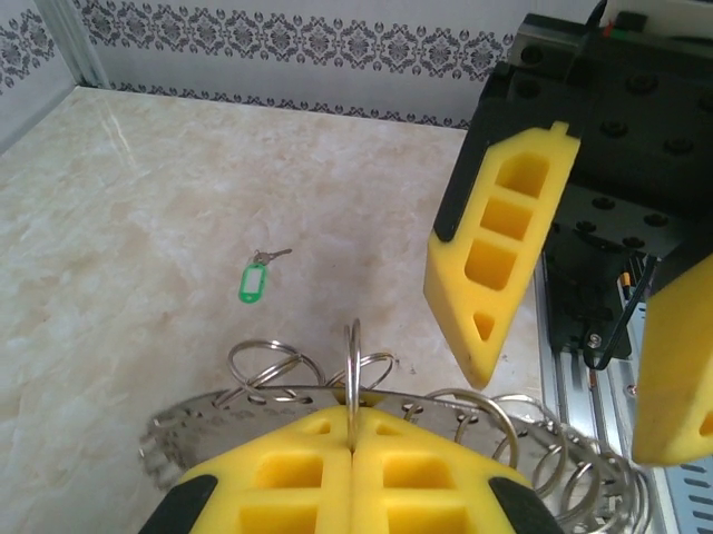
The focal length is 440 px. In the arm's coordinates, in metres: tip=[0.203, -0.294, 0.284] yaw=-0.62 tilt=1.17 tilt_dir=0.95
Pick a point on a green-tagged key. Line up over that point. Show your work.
Green-tagged key: pixel (254, 282)
Going straight down, the gripper lands at: (352, 430)
Offset right in the image: about -0.101 m
Offset up in the image: about 0.256 m
Image right, in the arm's axes = (cos(yaw), sin(yaw)) = (cos(-0.62), sin(-0.62)) = (0.814, -0.581)
Image up, in the arm's axes = (-sin(yaw), cos(yaw)) = (0.581, 0.814)
Move = offset right * image right + offset up * image up = -0.101 * (0.814, -0.581) + 0.256 * (0.581, 0.814) = (0.067, 0.267) m
Goal = tip + move = (0.203, -0.294) + (0.067, 0.267) = (0.270, -0.027) m
Length of the move = sqrt(0.067^2 + 0.267^2) = 0.275 m
Lined up before moving (within 0.02 m)? 0.275 >= 0.02, so no
